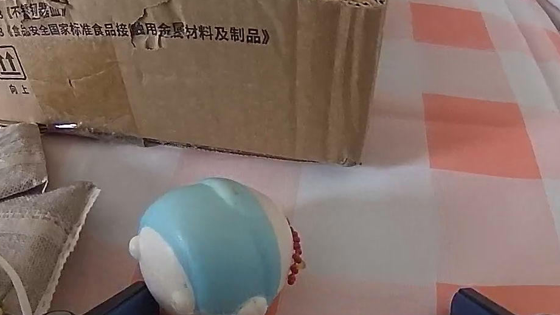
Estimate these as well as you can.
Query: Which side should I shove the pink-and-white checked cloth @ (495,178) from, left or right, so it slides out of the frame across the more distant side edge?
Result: right
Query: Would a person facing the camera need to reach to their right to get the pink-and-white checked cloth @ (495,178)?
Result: no
